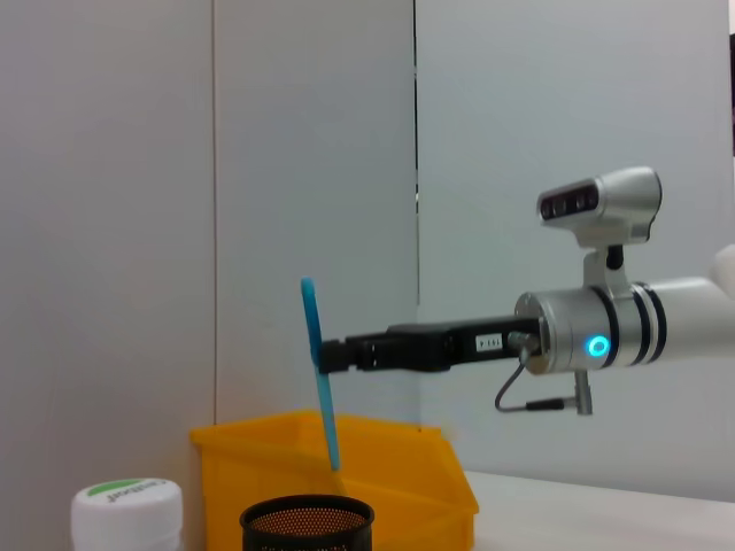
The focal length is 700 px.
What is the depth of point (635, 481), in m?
0.87
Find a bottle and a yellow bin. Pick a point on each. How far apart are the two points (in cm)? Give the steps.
Bottle: at (121, 515), depth ≈ 20.0 cm
Yellow bin: at (399, 467), depth ≈ 63.1 cm
Offset in the image plane ≈ 14.6 cm
Depth offset = 63.1 - 20.0 = 43.1 cm
Total distance = √(offset in the image plane² + depth offset²) = √(14.6² + 43.1²) = 45.5 cm
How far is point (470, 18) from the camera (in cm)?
97.5
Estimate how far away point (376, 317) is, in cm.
90.8
